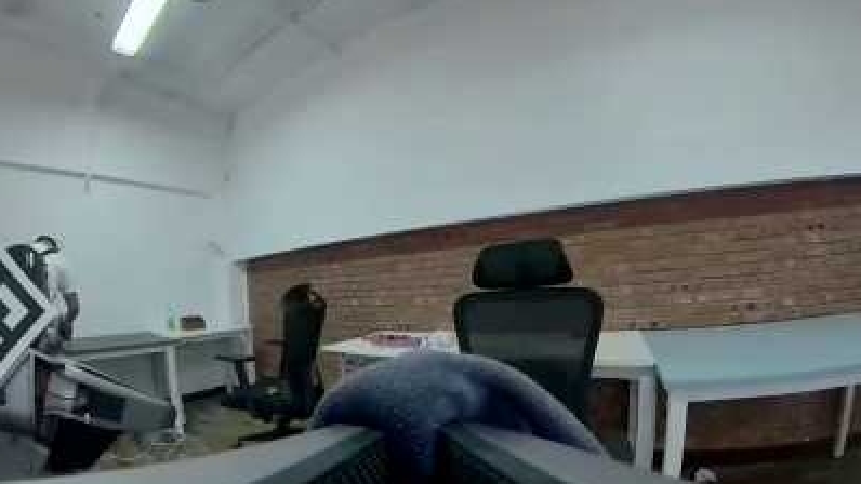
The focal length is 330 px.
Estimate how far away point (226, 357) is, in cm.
167.6
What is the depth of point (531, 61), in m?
1.61
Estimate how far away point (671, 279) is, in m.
1.37
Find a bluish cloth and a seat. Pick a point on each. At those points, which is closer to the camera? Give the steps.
Bluish cloth: at (407, 396), depth: about 10.0 cm
Seat: at (524, 320), depth: about 108.2 cm
Comparison: 10.0 < 108.2
Answer: bluish cloth
